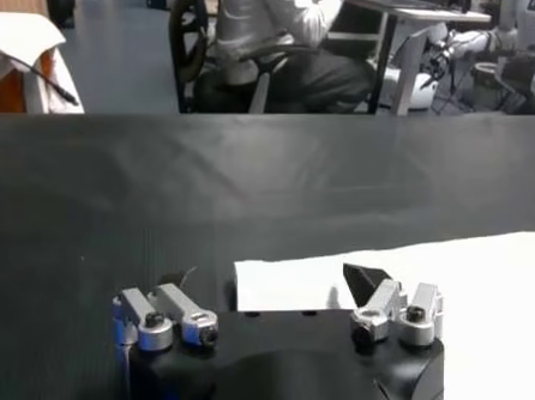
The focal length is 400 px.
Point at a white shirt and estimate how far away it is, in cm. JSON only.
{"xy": [271, 14], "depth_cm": 136.5}
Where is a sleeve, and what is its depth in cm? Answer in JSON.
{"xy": [306, 16], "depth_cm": 129.3}
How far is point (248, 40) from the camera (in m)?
1.424
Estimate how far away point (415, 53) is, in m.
1.542
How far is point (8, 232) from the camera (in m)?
0.268
